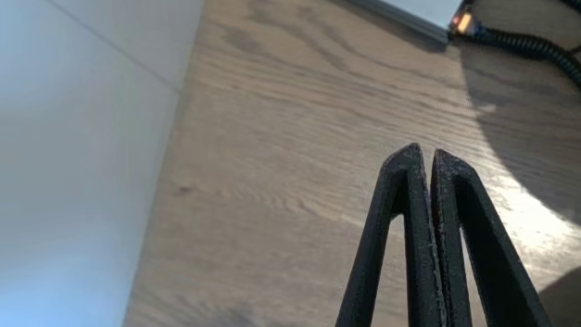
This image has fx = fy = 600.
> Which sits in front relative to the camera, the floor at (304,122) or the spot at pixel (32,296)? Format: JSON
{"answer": "spot at pixel (32,296)"}
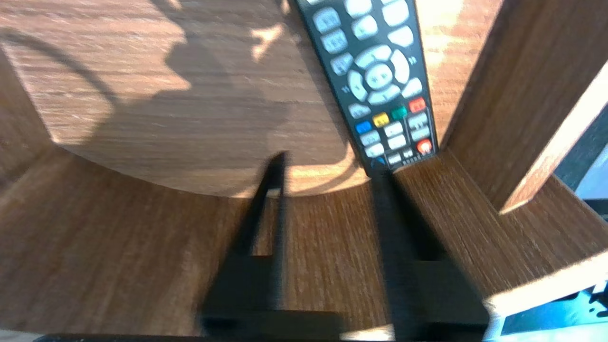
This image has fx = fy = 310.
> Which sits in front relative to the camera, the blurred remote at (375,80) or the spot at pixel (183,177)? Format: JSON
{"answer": "blurred remote at (375,80)"}
